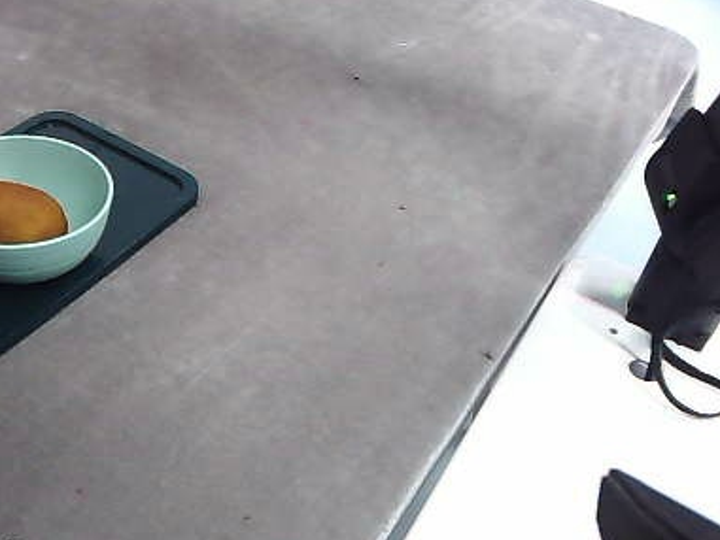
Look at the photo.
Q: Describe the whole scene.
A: A greyish tabletop fills most of the view, with a dark tray at the left edge holding a pale green bowl that has a rounded orange-brown item in it. On the right, beyond the table's edge, there is a bright white area with black equipment and a black cable.
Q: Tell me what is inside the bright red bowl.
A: The bowl is actually a pale mint green, and it holds a rounded orange-brown item.
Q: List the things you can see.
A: There is a grey table, a dark tray, a pale green bowl, a rounded orange-brown item, and black equipment with a cable.
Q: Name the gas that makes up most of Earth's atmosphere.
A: Nitrogen makes up most of Earth's atmosphere.
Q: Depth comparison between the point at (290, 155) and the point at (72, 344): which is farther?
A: Given the point at (290, 155) and the point at (72, 344), the farther one from the lens is the point at (290, 155).
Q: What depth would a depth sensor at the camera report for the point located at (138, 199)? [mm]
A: From where the picture was taken, the point located at (138, 199) is about 639 mm away.
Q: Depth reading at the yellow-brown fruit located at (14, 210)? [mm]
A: By my estimate, the yellow-brown fruit located at (14, 210) is 537 mm from the camera.
